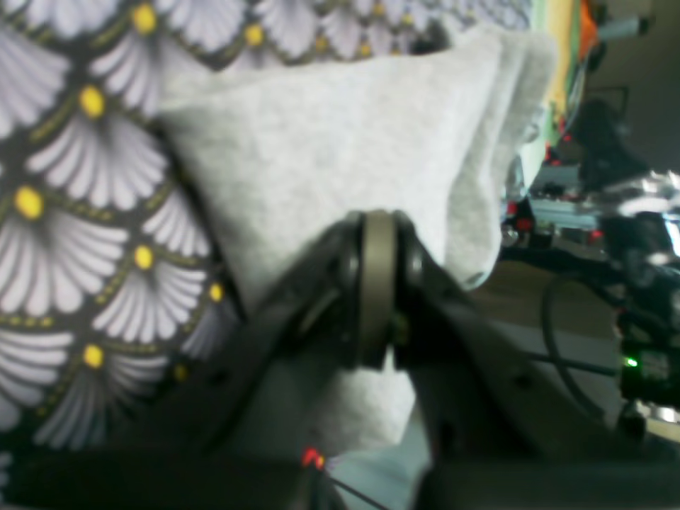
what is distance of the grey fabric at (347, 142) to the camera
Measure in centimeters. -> It's 15.5 cm away.
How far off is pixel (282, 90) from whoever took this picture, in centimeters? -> Pixel (282, 90) sits about 12.7 cm away.
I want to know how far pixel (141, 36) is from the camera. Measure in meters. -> It's about 0.104 m away.
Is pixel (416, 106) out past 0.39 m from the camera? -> no
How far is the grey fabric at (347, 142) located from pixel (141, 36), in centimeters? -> Approximately 7.6 cm.
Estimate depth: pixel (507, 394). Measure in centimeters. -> The camera is 6.0 cm from pixel (507, 394).
